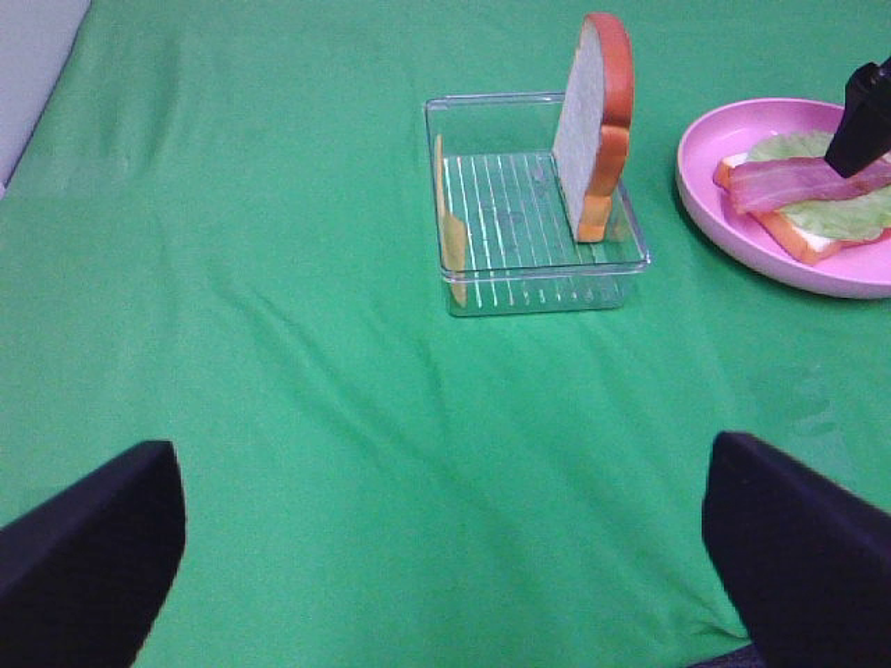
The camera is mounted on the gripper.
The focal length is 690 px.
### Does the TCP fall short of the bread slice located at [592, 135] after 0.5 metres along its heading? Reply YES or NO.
NO

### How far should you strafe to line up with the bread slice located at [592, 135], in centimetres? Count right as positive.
+10.3

